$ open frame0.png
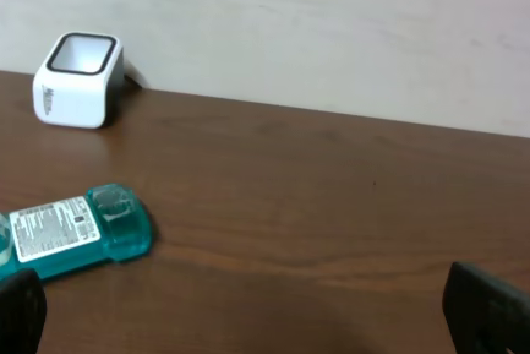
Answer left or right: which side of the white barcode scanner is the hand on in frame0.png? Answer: right
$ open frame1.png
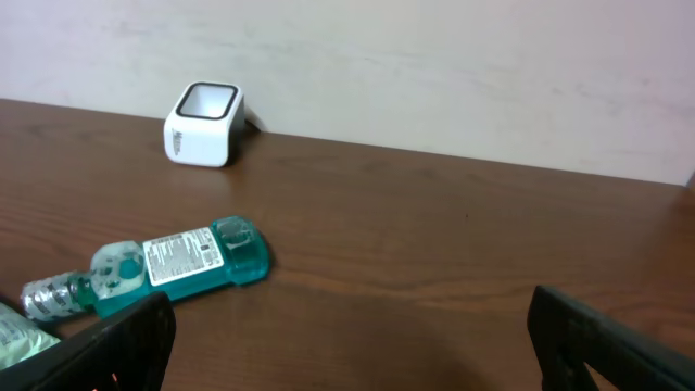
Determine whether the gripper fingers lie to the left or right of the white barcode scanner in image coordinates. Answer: right
